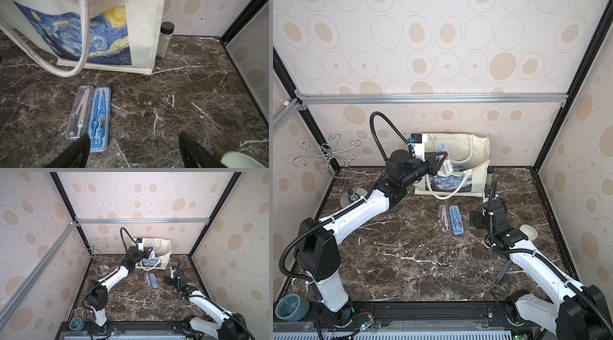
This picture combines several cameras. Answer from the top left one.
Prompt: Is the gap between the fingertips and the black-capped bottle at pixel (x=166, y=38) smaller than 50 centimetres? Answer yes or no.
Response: Yes

